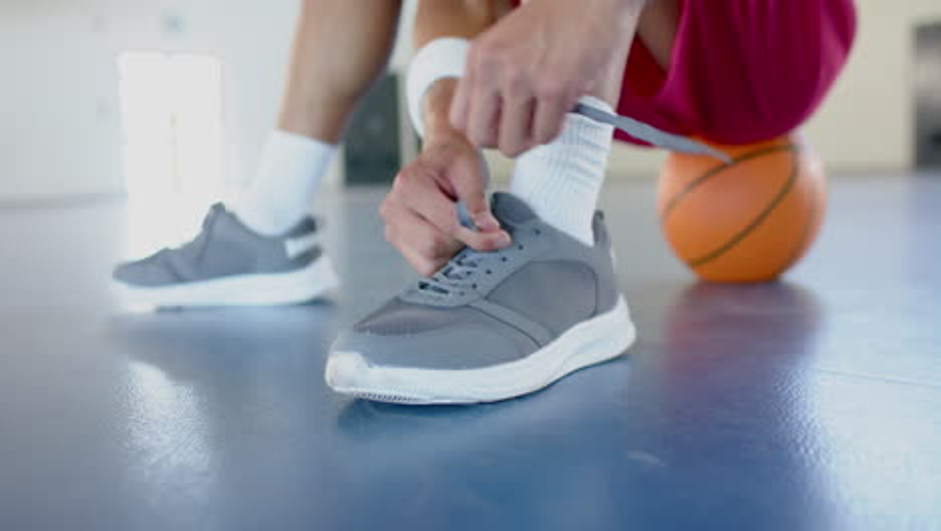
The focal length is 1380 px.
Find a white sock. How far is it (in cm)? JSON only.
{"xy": [568, 173], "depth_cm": 125.9}
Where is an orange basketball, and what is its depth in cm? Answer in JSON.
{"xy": [742, 210], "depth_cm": 184.5}
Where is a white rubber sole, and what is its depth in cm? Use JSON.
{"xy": [485, 379], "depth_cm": 116.6}
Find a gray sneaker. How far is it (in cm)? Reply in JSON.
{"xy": [491, 322], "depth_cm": 120.0}
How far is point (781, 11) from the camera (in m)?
1.49
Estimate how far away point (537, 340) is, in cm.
122.0
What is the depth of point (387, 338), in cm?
115.6
